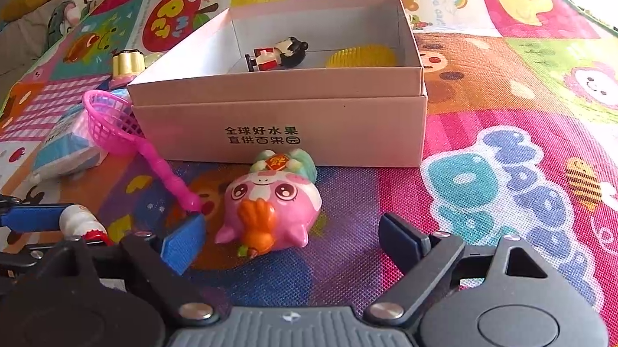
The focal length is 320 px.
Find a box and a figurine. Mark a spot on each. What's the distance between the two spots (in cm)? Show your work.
Box: at (287, 128), depth ≈ 19.6 cm
Figurine: at (278, 56), depth ≈ 32.6 cm
Gap across the image ≈ 8.1 cm
Depth gap = 32.6 − 19.6 = 13.0 cm
Total distance = √(gap across the image² + depth gap²) = √(8.1² + 13.0²) = 15.3 cm
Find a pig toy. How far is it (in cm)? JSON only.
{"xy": [271, 208], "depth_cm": 14.4}
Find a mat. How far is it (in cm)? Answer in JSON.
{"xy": [525, 115], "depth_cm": 20.7}
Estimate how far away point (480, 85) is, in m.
0.252
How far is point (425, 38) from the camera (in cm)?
35.1
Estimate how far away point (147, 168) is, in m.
0.239
